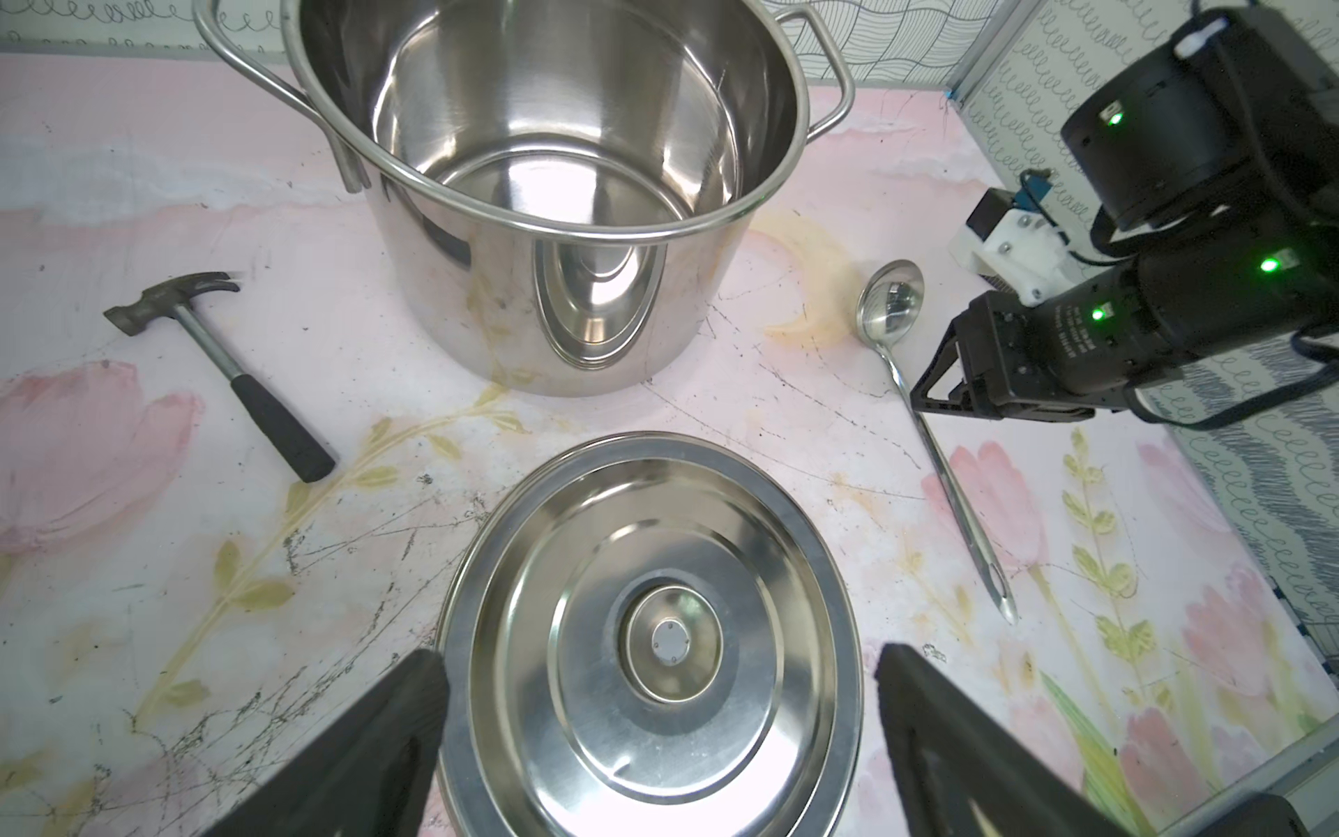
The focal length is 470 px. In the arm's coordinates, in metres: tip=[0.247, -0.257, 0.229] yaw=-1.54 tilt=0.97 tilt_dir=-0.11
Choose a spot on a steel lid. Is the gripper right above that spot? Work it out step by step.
Steel lid: pixel (648, 643)
Spot straight below the gripper: (592, 675)
Offset right in the picture ≈ 0.031 m
Offset up in the picture ≈ 0.015 m
Picture right, in the arm's axes = (cos(yaw), sin(yaw)) = (cos(-1.54), sin(-1.54)) = (0.031, -1.000)
Picture up, in the arm's axes = (-sin(yaw), cos(yaw)) = (1.000, 0.031)
Move = offset right × picture right + offset up × picture up = 0.031 × (0.031, -1.000) + 0.015 × (1.000, 0.031) = (0.016, -0.031) m
New position = tip + move = (0.247, -0.257) + (0.016, -0.031) = (0.263, -0.288) m
Length of the move = √(0.016² + (-0.031)²) = 0.035 m
Lined up (within 0.02 m)? 0.035 ≥ 0.02, so no
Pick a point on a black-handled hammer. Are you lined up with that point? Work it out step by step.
Black-handled hammer: pixel (164, 300)
Spot straight below the gripper: (592, 675)
Offset right in the picture ≈ -0.288 m
Offset up in the picture ≈ 0.199 m
Picture right, in the arm's axes = (cos(yaw), sin(yaw)) = (cos(-1.54), sin(-1.54)) = (0.031, -1.000)
Picture up, in the arm's axes = (-sin(yaw), cos(yaw)) = (1.000, 0.031)
Move = offset right × picture right + offset up × picture up = -0.288 × (0.031, -1.000) + 0.199 × (1.000, 0.031) = (0.190, 0.294) m
New position = tip + move = (0.247, -0.257) + (0.190, 0.294) = (0.437, 0.037) m
Length of the move = √(0.190² + 0.294²) = 0.350 m
Lined up (within 0.02 m)? 0.350 ≥ 0.02, so no
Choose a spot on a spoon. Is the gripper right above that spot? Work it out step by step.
Spoon: pixel (895, 291)
Spot straight below the gripper: (592, 675)
Offset right in the picture ≈ 0.236 m
Offset up in the picture ≈ 0.271 m
Picture right, in the arm's axes = (cos(yaw), sin(yaw)) = (cos(-1.54), sin(-1.54)) = (0.031, -1.000)
Picture up, in the arm's axes = (-sin(yaw), cos(yaw)) = (1.000, 0.031)
Move = offset right × picture right + offset up × picture up = 0.236 × (0.031, -1.000) + 0.271 × (1.000, 0.031) = (0.278, -0.228) m
New position = tip + move = (0.247, -0.257) + (0.278, -0.228) = (0.525, -0.485) m
Length of the move = √(0.278² + (-0.228)²) = 0.360 m
Lined up (within 0.02 m)? 0.360 ≥ 0.02, so no
